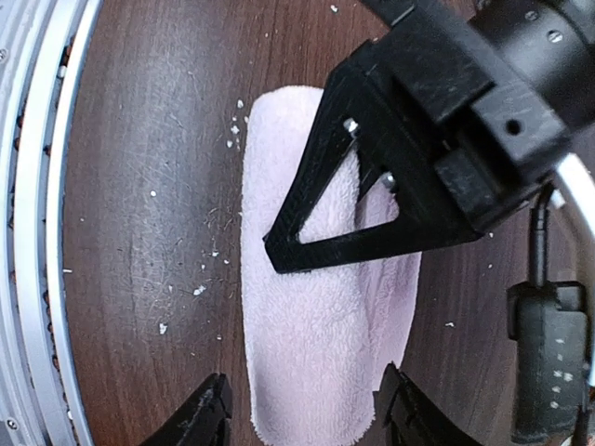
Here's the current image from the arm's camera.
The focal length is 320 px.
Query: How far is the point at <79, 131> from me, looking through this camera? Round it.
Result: 15 cm.
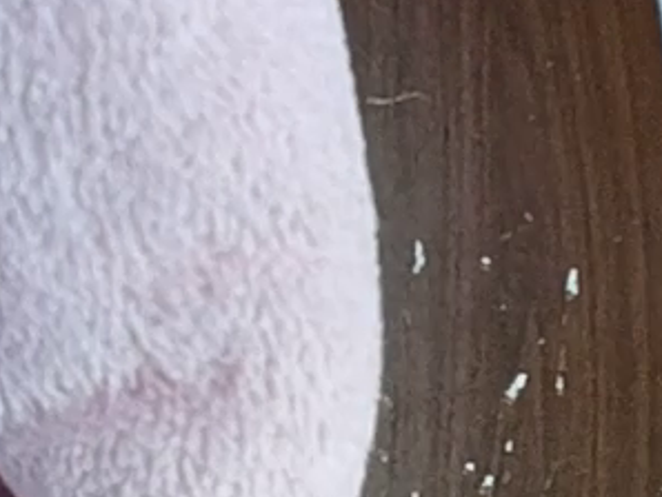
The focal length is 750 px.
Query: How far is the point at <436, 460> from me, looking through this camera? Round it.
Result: 15 cm.
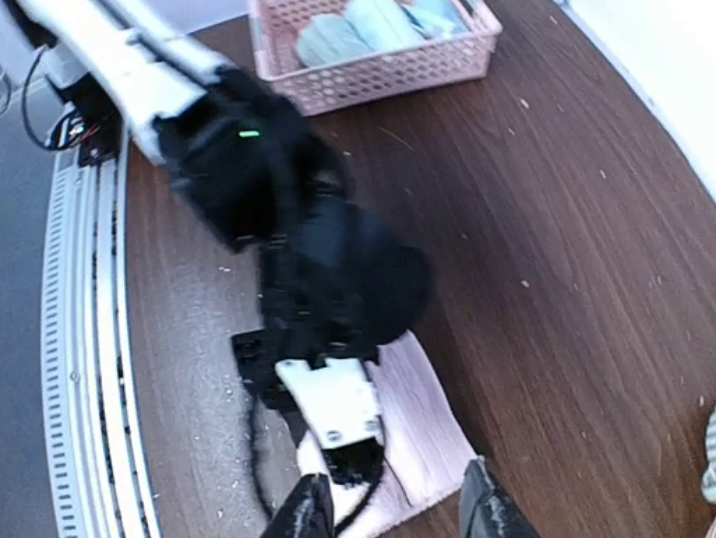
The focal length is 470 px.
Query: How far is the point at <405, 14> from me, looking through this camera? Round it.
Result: 57 cm.
